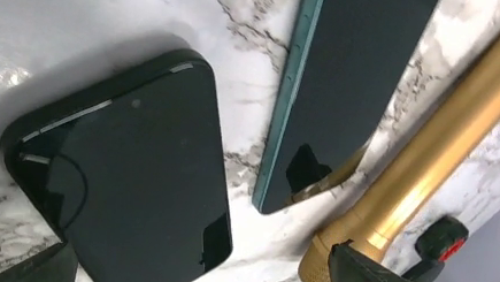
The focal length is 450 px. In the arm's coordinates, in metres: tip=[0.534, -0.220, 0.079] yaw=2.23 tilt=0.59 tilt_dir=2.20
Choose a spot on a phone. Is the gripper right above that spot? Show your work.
Phone: at (118, 162)
Going straight down, the gripper lands at: (144, 178)
Offset right in the image ≈ -0.008 m
Offset up in the image ≈ 0.014 m
Image right, in the arm's axes = (cos(yaw), sin(yaw)) = (cos(2.23), sin(2.23)) = (-0.612, 0.790)
Image up, in the arm's axes = (-sin(yaw), cos(yaw)) = (-0.790, -0.612)
Move = offset right × image right + offset up × image up = -0.008 × (-0.612, 0.790) + 0.014 × (-0.790, -0.612) = (-0.006, -0.015) m
Goal = tip + move = (0.534, -0.220) + (-0.006, -0.015) = (0.528, -0.235) m
Length of the move = √((-0.006)² + (-0.015)²) = 0.016 m
Lined up (within 0.02 m)? 0.016 < 0.02, so yes
